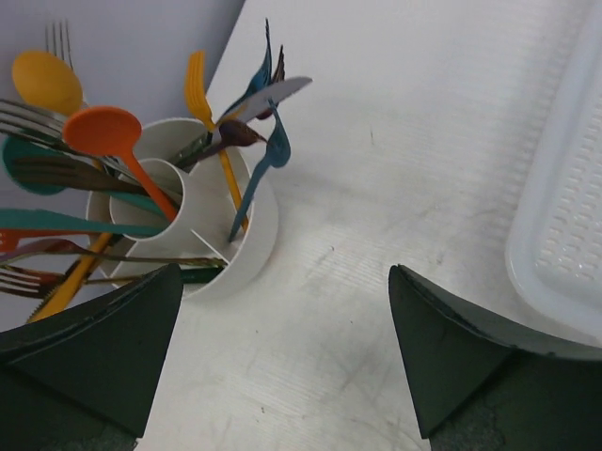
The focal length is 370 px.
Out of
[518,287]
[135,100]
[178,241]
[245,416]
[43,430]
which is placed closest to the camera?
[43,430]

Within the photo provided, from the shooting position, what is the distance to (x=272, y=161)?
0.227 meters

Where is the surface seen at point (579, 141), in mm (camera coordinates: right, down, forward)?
(241, -76, 313)

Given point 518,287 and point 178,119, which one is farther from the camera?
point 178,119

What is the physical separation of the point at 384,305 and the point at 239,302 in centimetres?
13.8

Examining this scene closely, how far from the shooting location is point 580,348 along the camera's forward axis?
0.073 metres

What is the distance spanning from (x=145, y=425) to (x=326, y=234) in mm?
256

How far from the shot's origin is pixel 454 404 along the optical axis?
3.56 inches

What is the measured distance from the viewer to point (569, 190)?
12.15 inches

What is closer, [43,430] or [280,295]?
[43,430]

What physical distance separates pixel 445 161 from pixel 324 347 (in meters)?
0.204

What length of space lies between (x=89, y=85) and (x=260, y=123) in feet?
0.521

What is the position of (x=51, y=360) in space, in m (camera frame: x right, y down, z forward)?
(-0.049, 0.026, 0.072)

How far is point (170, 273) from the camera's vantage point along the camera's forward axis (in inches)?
5.48

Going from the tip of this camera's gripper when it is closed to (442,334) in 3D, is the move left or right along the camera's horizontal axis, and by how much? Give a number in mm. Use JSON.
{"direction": "right", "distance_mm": 43}

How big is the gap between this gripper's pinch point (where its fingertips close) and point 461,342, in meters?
0.077

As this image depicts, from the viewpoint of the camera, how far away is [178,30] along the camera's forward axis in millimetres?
385

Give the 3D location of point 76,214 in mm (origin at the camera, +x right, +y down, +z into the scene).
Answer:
(-209, -14, 345)

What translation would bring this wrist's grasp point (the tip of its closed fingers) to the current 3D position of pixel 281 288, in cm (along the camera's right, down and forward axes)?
(-1.2, 4.0, 20.6)

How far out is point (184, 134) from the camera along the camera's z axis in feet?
1.020

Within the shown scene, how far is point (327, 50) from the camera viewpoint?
38.8 centimetres

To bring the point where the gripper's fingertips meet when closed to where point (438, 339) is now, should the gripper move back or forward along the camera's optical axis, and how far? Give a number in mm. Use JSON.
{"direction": "back", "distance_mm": 49}

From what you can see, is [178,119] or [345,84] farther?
[345,84]

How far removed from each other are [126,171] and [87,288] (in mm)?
183

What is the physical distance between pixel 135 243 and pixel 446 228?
26.3 centimetres

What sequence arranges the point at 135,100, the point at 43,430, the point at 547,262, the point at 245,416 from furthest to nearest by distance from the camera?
the point at 135,100 → the point at 245,416 → the point at 547,262 → the point at 43,430

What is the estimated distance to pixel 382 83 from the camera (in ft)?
1.207
